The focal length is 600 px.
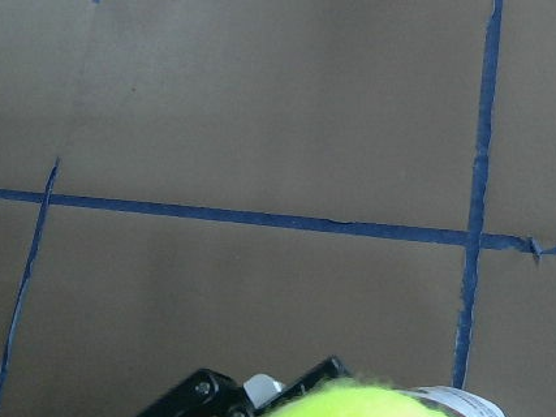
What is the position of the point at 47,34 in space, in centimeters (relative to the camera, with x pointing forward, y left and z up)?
(64.1, 24.2, 18.3)

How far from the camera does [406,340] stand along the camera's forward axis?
1.316ft

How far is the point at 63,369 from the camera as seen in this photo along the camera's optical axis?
528 millimetres

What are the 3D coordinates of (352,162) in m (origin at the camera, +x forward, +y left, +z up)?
(0.449, -0.056, 0.035)

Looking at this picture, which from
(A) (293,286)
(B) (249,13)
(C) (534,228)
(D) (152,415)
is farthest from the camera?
(B) (249,13)

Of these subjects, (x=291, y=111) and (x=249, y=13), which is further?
(x=249, y=13)

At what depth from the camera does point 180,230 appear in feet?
1.66

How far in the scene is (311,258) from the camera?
1.465 ft

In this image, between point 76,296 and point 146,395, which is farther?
point 76,296

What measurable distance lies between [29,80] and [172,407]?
504 mm

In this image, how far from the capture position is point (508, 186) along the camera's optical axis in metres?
0.39

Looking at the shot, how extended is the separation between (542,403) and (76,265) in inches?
15.53

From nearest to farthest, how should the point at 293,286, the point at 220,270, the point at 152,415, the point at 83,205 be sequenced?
the point at 152,415, the point at 293,286, the point at 220,270, the point at 83,205

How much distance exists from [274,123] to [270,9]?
0.348ft

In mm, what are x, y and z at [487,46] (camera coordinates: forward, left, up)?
(422, -150, 116)

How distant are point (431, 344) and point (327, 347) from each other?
7.4cm

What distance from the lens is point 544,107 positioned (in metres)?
0.39

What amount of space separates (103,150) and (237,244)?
0.583 feet

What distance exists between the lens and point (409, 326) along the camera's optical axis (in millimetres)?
403

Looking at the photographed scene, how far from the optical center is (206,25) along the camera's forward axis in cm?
54.5

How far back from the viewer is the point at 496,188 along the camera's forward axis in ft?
1.30

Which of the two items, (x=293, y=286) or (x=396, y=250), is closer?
(x=396, y=250)

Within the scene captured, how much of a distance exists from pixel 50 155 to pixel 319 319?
328 mm
